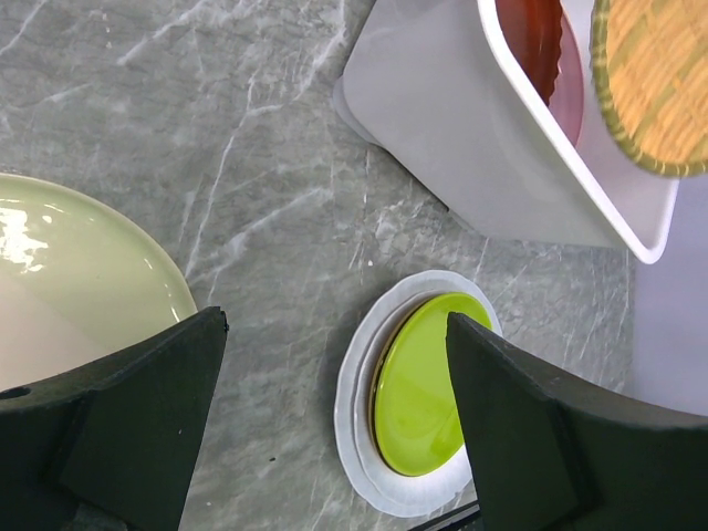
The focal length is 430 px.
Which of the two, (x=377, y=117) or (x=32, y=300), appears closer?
(x=32, y=300)

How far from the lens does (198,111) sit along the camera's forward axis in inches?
11.29

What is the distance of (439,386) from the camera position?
36.3 cm

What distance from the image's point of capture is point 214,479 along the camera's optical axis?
0.982 ft

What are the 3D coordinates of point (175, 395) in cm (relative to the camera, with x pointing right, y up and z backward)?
(-4.5, -3.2, -10.8)

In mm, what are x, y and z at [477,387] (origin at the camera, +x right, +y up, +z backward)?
(32, -31, -112)

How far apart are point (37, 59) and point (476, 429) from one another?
0.285m

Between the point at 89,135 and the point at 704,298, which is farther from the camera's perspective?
the point at 704,298

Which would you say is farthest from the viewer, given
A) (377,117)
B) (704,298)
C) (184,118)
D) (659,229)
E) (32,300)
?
(704,298)

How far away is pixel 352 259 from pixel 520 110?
180mm

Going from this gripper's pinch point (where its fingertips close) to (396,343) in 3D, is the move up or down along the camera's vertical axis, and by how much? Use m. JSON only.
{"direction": "down", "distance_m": 0.036}

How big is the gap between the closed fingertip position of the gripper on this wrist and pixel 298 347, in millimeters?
196

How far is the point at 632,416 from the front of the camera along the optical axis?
0.206ft

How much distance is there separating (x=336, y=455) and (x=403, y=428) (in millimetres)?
68

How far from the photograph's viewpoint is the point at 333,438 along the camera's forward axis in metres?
0.360

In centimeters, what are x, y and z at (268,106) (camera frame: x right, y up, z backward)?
(-6.2, 11.9, -31.7)

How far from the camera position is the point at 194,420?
121 millimetres

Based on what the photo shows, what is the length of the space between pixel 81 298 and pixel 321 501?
0.796ft

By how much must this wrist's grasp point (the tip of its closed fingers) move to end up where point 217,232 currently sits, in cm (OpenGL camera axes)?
(-8.7, 4.2, -14.7)

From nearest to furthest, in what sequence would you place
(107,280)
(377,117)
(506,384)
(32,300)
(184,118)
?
(506,384) < (32,300) < (107,280) < (184,118) < (377,117)

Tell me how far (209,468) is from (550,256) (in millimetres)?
469

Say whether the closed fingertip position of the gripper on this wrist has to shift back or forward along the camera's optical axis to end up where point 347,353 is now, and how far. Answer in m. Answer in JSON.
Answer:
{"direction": "forward", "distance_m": 0.167}

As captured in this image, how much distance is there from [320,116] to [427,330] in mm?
189

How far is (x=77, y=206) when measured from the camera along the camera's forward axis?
0.804ft

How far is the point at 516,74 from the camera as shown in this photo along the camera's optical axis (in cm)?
21.5

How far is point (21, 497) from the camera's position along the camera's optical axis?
0.062 meters

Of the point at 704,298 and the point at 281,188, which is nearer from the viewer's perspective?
the point at 281,188
